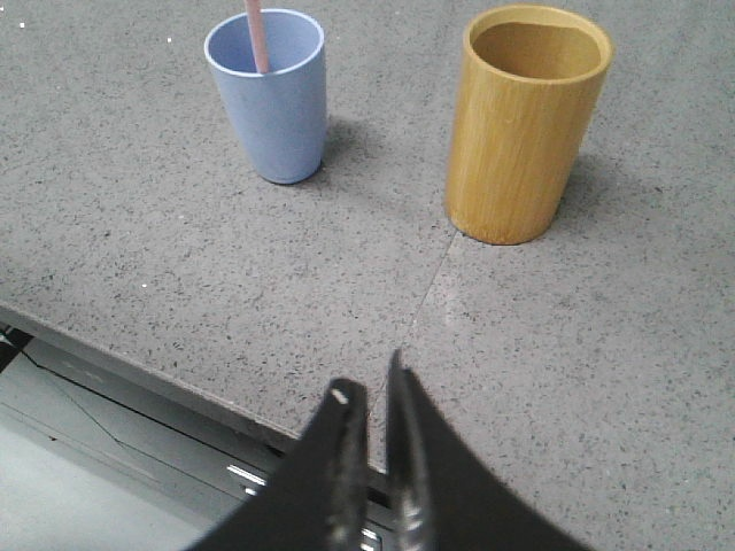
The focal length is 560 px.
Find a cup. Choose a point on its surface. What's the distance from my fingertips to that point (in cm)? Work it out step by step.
Where the fingertips would meet: at (378, 417), depth ≈ 11.7 cm
Cup: at (277, 108), depth ≈ 36.9 cm
Ahead = object depth - fingertip depth = 36.9 - 11.7 = 25.2 cm
Right of the fingertips ≈ -5.9 cm
Down from the fingertips ≈ -13.2 cm
Straight-line distance = sqrt(ahead^2 + right^2 + down^2) = sqrt(25.2^2 + (-5.9)^2 + (-13.2)^2) = 29.1 cm
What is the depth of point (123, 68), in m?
0.54
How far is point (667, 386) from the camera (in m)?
0.33
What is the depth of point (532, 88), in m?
0.30
